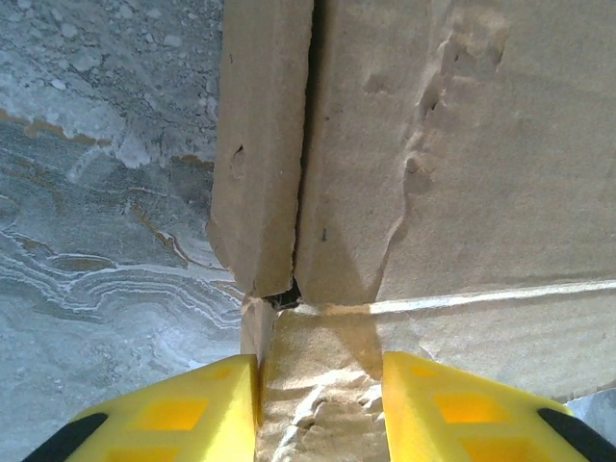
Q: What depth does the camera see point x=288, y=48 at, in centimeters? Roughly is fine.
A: 7
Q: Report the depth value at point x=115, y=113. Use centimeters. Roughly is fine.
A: 10
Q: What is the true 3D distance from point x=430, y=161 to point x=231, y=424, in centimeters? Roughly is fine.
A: 6
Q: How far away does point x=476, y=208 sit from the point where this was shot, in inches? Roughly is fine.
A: 4
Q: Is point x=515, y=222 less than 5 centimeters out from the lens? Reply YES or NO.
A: NO
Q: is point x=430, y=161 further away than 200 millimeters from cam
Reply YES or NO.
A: NO
